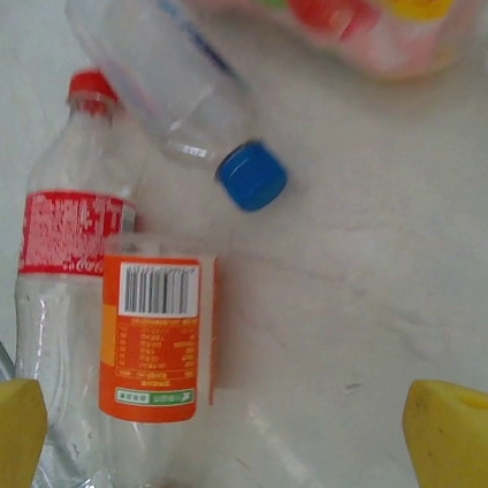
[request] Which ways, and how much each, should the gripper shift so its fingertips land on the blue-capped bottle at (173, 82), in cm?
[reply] 2 to the left, then 4 up, then 17 forward
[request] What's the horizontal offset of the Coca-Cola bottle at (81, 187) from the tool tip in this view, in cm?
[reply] 8 to the left
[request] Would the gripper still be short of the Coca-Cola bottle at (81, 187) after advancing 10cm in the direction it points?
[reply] Yes
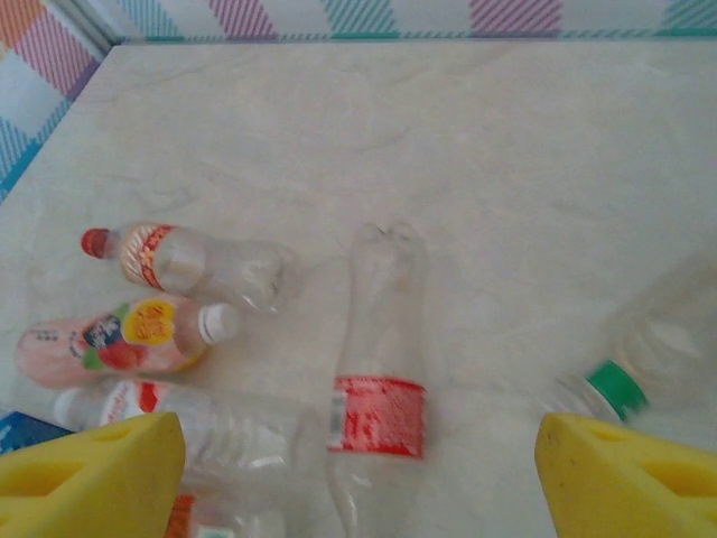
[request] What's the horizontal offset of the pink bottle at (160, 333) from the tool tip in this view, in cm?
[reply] 15 to the left
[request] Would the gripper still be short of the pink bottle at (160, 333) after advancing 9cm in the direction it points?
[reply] Yes
